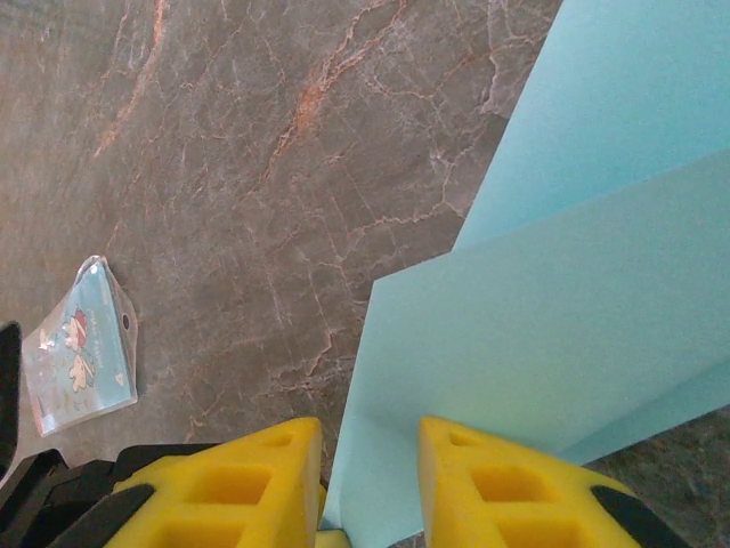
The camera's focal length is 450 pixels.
- Is it the small pale blue card at (81,348) or the sheet at (548,297) that's closer to the camera?
- The sheet
- Is it point (269,486) or point (244,183) that's closer to the camera?
- Point (269,486)
- Is it point (581,484) or point (118,319) that's closer to the camera?
- Point (581,484)
- Is it point (19,43) or point (194,459) that's closer to the camera?
- Point (194,459)
